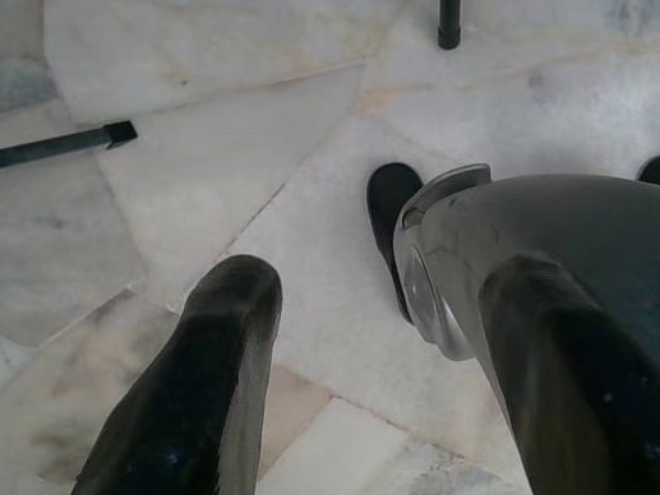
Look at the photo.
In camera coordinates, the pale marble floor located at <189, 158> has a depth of 589 millimetres.
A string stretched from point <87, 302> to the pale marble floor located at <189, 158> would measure 219 millimetres.
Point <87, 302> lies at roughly 626 millimetres from the camera.
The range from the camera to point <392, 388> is 620 millimetres.
